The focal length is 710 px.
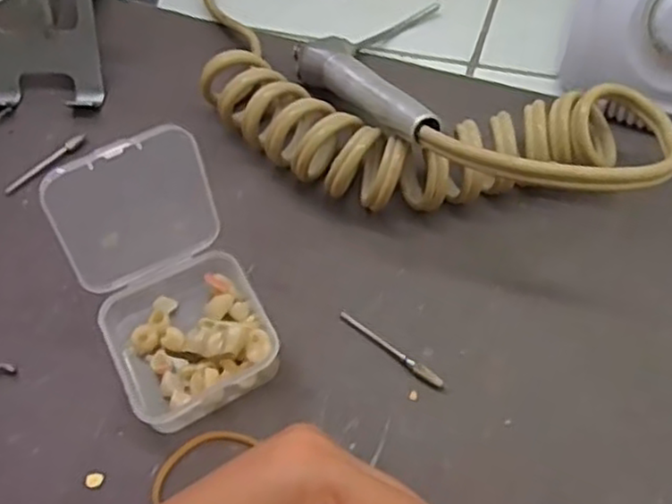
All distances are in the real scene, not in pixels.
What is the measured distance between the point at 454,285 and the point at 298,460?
0.123 meters

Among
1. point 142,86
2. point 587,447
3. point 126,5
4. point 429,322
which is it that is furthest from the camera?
point 126,5

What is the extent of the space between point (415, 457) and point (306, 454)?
0.074 m

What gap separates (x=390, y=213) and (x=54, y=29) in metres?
0.193

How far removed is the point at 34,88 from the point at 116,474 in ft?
0.691

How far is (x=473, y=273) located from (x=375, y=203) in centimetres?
4.8

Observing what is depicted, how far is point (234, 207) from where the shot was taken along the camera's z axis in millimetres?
307

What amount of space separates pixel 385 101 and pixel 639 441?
0.514 feet

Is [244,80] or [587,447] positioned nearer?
[587,447]

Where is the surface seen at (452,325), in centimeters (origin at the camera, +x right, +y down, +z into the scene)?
(4.5, 2.8, 27.3)

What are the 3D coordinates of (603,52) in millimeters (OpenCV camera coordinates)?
(116, -87, 309)

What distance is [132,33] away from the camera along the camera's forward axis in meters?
0.385

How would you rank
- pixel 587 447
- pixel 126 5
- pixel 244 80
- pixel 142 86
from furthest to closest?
pixel 126 5, pixel 142 86, pixel 244 80, pixel 587 447

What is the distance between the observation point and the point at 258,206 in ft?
1.013

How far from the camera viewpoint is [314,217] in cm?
30.7

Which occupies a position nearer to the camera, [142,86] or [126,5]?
[142,86]

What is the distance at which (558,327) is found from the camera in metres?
0.269

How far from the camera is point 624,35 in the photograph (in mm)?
302

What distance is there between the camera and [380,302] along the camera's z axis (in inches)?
11.02

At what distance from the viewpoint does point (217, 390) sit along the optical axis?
0.840 feet

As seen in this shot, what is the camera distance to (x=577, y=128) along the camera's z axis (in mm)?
281

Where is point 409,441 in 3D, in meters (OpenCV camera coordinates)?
(0.026, 0.066, 0.248)

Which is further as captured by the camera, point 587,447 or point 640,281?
point 640,281
